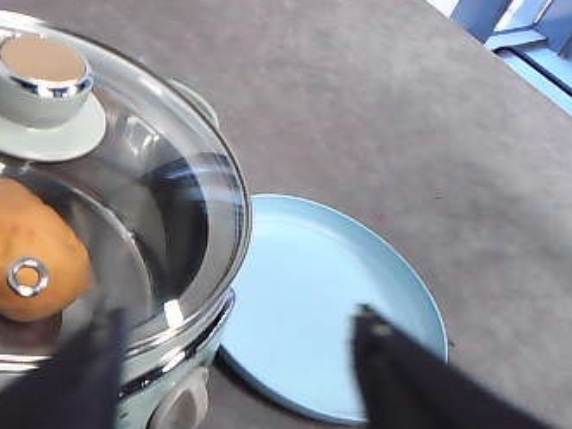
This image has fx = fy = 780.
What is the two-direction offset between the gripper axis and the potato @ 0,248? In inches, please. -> Move the gripper 4.6 inches to the left and 3.8 inches down.
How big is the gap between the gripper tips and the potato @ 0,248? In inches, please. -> 11.1 inches in a straight line.
